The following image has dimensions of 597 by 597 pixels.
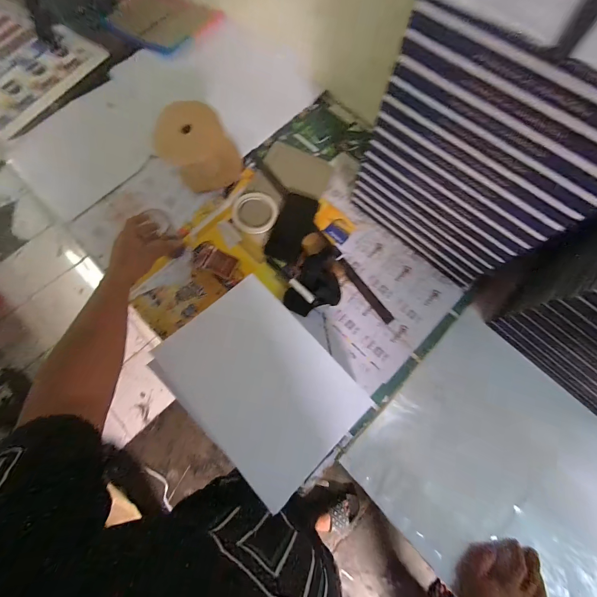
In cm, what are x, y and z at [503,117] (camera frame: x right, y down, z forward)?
(23.0, -20.3, 32.1)

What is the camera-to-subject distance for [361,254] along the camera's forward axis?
61.3cm

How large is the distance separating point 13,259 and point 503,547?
2.15 m

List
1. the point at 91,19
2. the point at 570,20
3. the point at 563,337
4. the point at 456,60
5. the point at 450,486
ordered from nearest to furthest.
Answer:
the point at 570,20 < the point at 456,60 < the point at 563,337 < the point at 450,486 < the point at 91,19

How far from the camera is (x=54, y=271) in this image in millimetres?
1560

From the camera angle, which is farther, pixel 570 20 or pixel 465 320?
pixel 465 320

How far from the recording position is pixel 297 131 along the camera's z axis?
71.7cm

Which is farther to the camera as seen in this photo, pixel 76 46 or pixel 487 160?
pixel 76 46

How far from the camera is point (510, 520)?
518 mm

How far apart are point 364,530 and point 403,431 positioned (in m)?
0.90

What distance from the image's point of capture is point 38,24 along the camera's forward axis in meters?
0.77

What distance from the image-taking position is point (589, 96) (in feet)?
0.86

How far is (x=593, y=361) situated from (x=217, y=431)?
0.63m

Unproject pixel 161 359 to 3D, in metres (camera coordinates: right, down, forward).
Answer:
(-0.217, 0.096, 0.454)

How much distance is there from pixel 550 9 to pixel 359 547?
152.2 centimetres

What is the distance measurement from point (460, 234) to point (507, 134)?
185 mm

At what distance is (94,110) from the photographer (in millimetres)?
744

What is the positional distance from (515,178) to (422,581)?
1.44 metres

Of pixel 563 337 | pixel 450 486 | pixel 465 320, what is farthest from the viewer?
pixel 465 320

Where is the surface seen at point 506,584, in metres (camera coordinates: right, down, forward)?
(0.335, 0.459, 0.460)

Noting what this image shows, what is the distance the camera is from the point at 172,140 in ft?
1.87

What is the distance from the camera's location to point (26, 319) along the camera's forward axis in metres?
1.52
